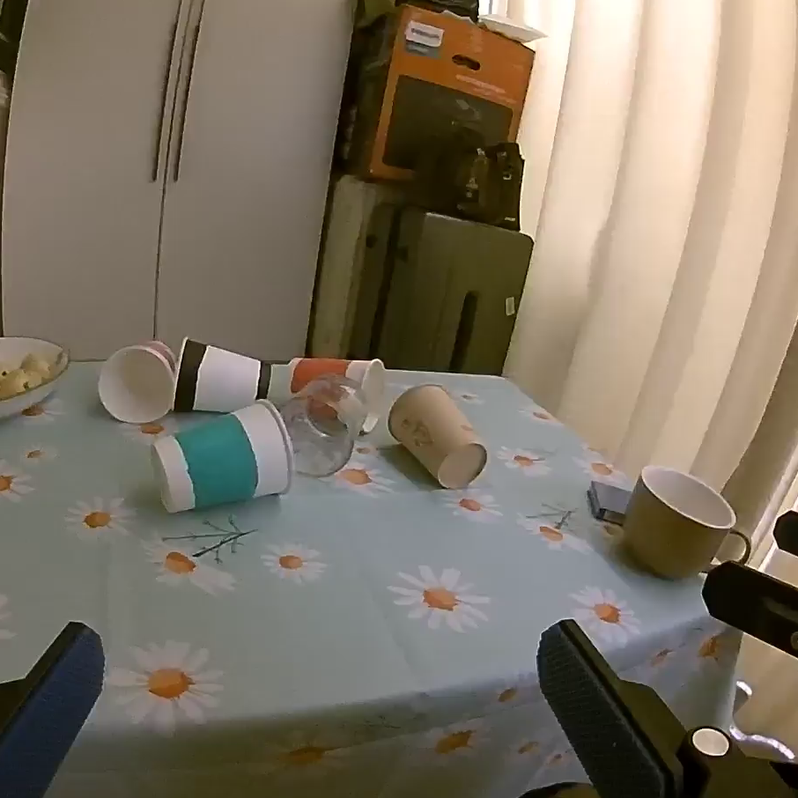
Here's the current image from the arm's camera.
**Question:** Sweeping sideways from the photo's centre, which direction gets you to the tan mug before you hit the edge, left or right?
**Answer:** right

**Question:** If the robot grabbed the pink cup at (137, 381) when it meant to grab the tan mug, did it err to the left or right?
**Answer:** left

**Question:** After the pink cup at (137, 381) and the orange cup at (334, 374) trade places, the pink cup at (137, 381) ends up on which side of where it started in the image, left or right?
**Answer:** right

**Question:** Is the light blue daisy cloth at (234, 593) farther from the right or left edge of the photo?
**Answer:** right

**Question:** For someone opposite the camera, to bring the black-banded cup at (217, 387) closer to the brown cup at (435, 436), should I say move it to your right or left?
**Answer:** left

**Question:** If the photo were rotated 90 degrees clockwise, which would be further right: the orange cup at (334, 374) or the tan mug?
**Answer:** the orange cup

